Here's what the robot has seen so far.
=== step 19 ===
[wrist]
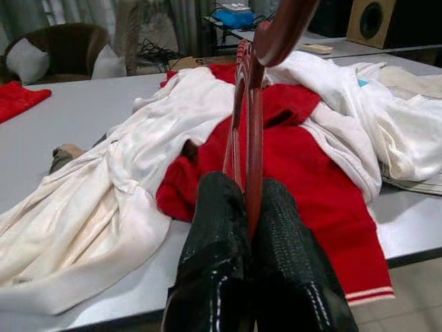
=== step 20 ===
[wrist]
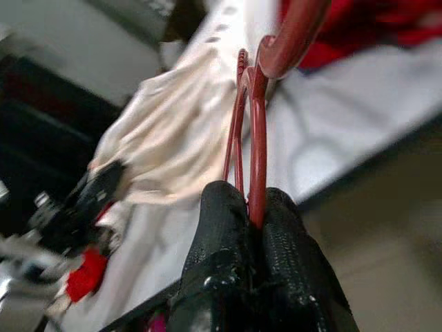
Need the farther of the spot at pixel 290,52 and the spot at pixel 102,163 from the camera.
I think the spot at pixel 102,163.
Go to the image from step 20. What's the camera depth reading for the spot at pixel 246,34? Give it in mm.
270 millimeters.
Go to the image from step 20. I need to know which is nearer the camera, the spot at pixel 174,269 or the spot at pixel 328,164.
The spot at pixel 328,164 is the nearer one.
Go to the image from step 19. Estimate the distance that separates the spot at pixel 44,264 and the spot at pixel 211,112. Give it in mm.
approx 240 millimeters
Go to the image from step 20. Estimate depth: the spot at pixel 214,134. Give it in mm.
Somewhere near 288 millimeters.
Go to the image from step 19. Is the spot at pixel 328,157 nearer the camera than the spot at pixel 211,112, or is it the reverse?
That's the spot at pixel 328,157.
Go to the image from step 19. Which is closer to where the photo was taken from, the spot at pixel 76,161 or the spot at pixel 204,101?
The spot at pixel 76,161, it seems.
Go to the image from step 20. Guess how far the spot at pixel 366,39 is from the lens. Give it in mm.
Somewhere near 175 millimeters.
